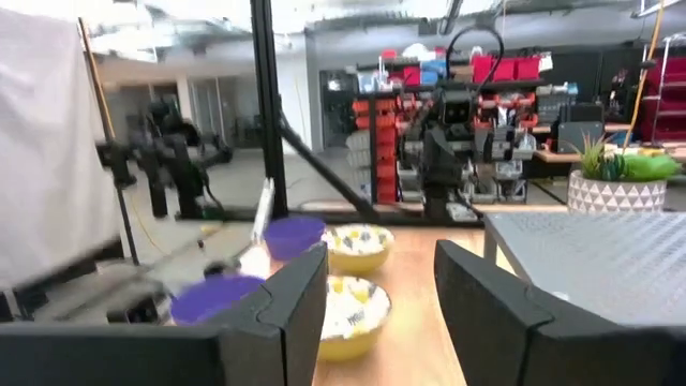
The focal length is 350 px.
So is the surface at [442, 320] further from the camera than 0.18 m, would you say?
yes
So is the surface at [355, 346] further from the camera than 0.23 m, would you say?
yes
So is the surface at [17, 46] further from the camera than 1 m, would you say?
yes
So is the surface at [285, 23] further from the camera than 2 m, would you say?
yes
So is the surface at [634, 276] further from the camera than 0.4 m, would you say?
no
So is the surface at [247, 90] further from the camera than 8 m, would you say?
no
